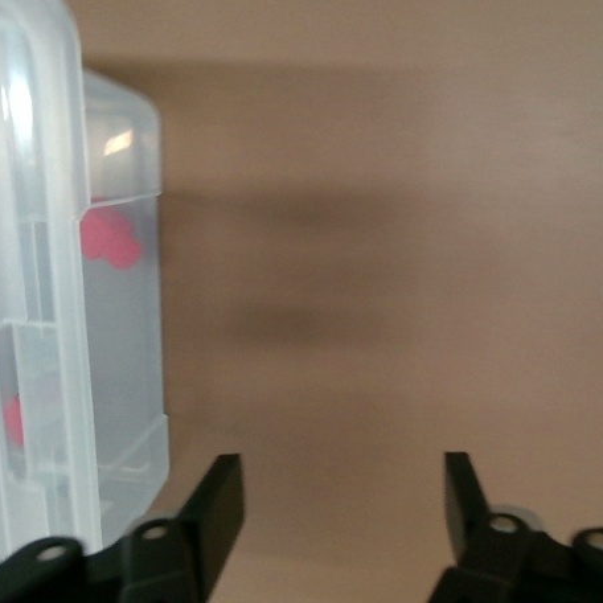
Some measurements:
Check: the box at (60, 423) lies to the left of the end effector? yes
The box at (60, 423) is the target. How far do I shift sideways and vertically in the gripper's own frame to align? left: 14.9 cm, then down: 2.0 cm
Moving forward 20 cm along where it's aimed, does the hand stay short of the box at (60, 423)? no
